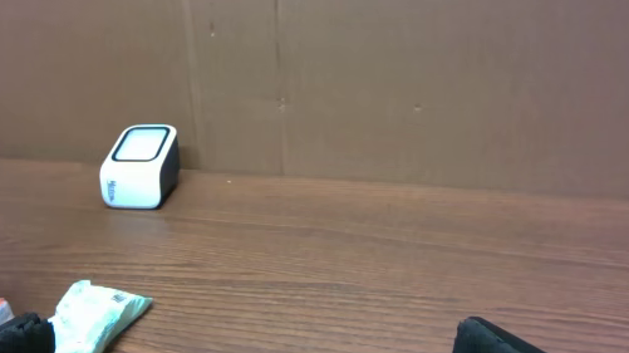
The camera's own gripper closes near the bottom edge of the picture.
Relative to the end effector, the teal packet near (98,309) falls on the left.
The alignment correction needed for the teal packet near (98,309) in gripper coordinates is 0.14 metres to the left and 0.17 metres down.
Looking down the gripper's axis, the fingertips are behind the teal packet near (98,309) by 0.20 metres.
